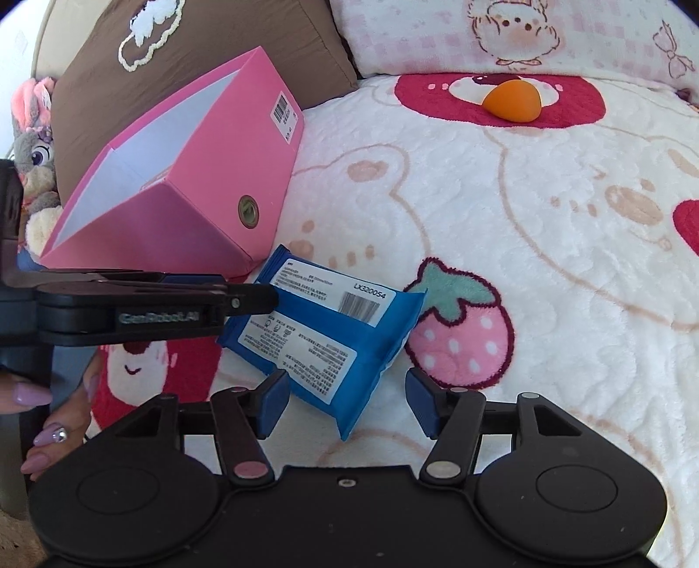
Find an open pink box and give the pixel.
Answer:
(210, 210)

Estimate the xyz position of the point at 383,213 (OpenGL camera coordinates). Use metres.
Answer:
(0.027, 0.063, -0.224)

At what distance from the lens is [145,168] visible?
390mm

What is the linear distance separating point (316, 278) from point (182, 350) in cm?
13.2

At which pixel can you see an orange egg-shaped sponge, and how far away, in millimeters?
(513, 101), 207 millimeters

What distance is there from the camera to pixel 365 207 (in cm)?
23.4

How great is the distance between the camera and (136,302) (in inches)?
4.07

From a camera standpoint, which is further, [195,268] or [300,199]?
[300,199]

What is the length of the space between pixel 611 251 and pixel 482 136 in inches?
5.52

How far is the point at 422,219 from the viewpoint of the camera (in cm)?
20.9

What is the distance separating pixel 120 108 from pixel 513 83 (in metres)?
0.499

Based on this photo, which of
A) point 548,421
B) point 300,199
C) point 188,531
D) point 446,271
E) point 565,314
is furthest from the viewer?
point 300,199

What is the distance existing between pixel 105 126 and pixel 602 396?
0.637m

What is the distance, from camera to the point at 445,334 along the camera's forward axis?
0.548 ft

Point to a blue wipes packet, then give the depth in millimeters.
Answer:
(323,332), 176 millimeters

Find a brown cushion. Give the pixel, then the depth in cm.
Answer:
(210, 53), 27.2 cm

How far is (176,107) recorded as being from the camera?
299mm

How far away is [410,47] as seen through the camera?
270mm

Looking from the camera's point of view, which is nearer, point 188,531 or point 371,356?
point 188,531

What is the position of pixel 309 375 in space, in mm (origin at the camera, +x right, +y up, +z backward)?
(-19, -39, -172)

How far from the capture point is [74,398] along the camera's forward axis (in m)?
0.120
